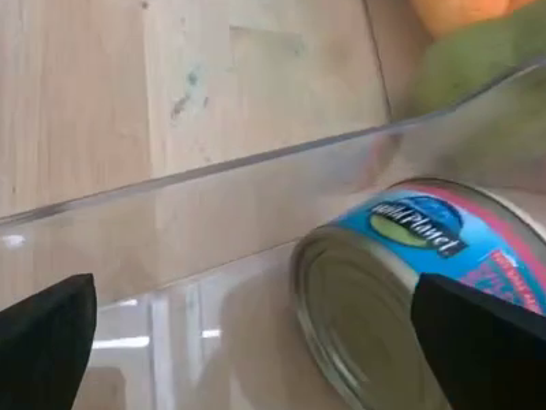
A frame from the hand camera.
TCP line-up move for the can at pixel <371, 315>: 4.0 centimetres to the right; 2.2 centimetres down
